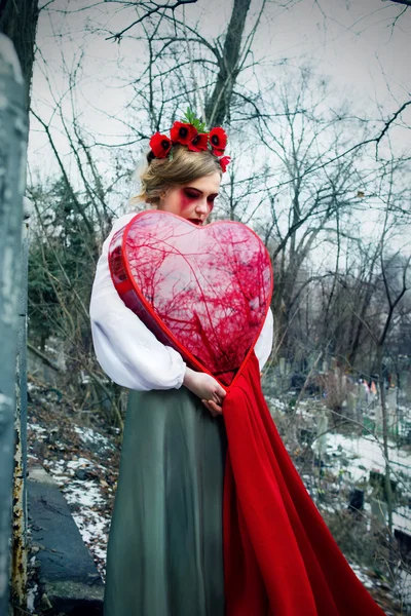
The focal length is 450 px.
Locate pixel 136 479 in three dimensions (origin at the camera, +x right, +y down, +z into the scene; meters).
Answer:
(-0.22, 0.53, 1.40)

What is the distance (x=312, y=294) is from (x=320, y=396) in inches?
42.6

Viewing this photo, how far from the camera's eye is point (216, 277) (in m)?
1.55

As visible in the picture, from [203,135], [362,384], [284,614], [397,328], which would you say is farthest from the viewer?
[362,384]

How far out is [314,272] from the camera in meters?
4.17

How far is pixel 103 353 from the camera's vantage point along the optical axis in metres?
1.40

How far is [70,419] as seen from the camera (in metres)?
5.14

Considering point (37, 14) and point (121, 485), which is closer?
point (121, 485)

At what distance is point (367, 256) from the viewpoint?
3.81 meters

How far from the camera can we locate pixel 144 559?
134cm

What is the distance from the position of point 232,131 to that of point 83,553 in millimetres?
3432

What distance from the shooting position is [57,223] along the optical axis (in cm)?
451

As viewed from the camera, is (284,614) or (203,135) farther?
(203,135)

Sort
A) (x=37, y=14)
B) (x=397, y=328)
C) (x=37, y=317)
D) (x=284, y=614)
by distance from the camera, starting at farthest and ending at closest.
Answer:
(x=37, y=317) → (x=397, y=328) → (x=37, y=14) → (x=284, y=614)

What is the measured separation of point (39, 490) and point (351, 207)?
3136 mm

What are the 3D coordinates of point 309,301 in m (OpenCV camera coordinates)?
(0.99, -0.06, 4.27)

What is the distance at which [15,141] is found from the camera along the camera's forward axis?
62cm

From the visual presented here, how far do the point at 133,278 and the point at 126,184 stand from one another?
2833 mm

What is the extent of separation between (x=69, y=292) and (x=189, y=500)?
3603mm

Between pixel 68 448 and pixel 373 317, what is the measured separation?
3.05 metres

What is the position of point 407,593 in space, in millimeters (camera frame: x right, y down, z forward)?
(1209, 1713, 2697)

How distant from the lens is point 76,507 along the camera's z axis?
2934 millimetres

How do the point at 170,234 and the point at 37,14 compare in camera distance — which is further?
the point at 37,14
